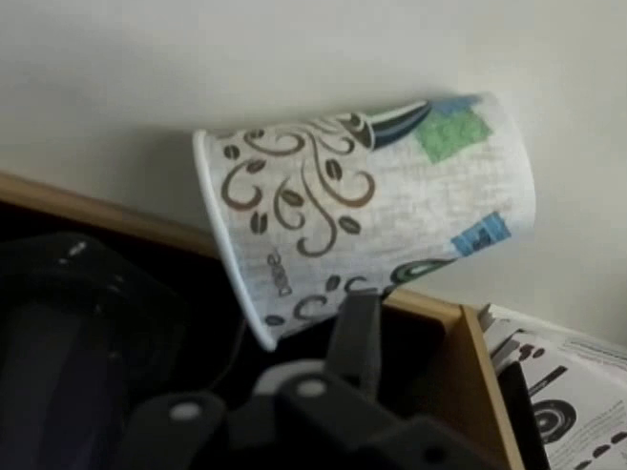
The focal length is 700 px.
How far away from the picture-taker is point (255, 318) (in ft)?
0.81

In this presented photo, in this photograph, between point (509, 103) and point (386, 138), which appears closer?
point (386, 138)

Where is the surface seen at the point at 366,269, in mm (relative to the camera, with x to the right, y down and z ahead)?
(19, 12, 251)

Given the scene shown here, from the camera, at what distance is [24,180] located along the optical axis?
12.22 inches

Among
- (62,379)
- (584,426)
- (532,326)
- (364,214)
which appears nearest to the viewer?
(364,214)

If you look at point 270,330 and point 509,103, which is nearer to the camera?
point 270,330

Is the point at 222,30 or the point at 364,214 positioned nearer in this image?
the point at 364,214

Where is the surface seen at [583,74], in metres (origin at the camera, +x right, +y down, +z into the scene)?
(0.115, -0.069, 0.287)

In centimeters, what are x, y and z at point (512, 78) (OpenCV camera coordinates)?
(8.4, -6.6, 28.8)

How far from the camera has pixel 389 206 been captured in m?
0.24

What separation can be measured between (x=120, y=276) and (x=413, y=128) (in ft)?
0.43

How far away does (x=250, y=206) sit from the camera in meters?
0.24

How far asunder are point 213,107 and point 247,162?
0.05 m

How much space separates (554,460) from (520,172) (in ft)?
0.88

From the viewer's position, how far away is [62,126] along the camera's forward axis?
298mm

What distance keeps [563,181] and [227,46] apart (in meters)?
0.16

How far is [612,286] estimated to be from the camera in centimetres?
36.3

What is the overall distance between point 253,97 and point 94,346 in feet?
0.38

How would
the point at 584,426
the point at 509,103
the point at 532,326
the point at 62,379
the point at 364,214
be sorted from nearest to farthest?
the point at 364,214 < the point at 62,379 < the point at 509,103 < the point at 532,326 < the point at 584,426

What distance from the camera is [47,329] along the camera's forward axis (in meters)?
0.28

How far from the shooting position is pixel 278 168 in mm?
248

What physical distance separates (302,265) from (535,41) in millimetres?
134

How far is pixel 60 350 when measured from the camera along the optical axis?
276mm
